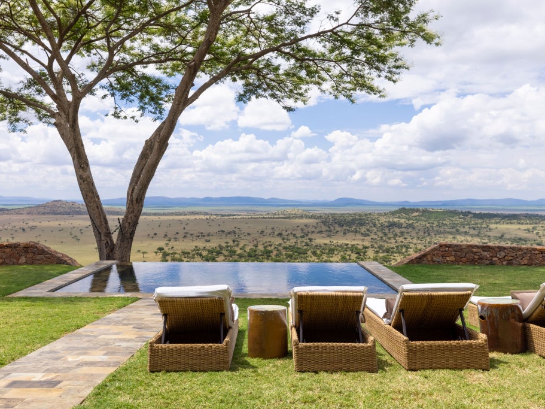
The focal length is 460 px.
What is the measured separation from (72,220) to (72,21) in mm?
70645

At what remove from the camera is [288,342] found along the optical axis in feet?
17.8

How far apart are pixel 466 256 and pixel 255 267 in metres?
6.18

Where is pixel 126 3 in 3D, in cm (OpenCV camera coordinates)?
(-399, -550, 1258)

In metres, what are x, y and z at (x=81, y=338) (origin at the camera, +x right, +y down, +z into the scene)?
(-2.34, 1.63, 5.62)

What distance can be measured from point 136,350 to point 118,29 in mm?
10988

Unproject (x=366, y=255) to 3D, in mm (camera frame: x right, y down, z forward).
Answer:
(5052, 2773, 25075)

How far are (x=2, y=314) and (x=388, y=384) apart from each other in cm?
601

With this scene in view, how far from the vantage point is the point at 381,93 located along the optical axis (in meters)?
15.0

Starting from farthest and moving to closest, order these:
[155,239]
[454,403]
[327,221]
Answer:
[327,221] → [155,239] → [454,403]

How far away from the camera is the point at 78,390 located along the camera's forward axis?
12.8 feet

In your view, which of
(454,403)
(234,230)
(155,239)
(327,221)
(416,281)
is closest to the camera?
(454,403)

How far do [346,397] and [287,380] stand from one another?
594 mm

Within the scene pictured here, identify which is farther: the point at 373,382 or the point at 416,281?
the point at 416,281

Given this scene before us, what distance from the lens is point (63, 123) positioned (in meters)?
12.9

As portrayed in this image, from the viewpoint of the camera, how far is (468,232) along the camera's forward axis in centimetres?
5283

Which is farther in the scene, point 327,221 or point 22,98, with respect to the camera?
point 327,221

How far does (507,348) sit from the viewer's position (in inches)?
197

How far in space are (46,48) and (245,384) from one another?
12489 millimetres

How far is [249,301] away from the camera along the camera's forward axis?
8196 mm

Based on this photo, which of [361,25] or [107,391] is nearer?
[107,391]

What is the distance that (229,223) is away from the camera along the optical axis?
66937 mm

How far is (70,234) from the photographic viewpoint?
46700 millimetres
